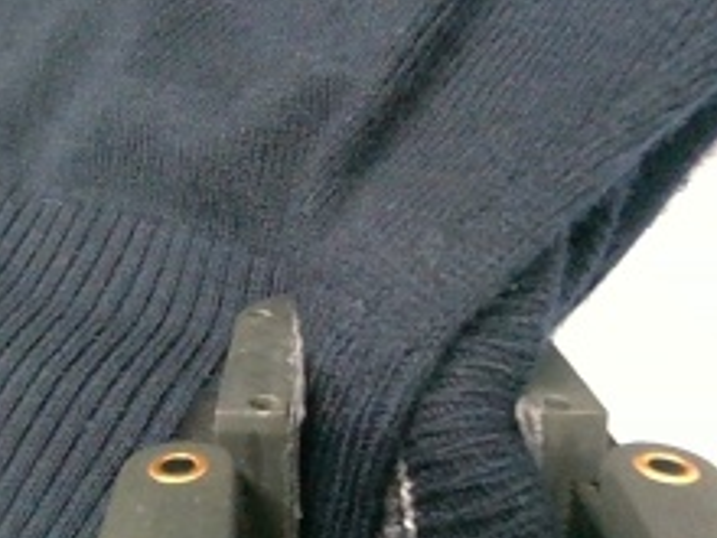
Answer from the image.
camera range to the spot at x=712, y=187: 4 inches
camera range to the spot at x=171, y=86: 6 inches
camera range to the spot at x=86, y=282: 5 inches
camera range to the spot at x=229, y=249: 5 inches
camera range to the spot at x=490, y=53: 4 inches
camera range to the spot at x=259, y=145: 5 inches
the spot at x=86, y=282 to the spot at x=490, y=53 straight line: 3 inches
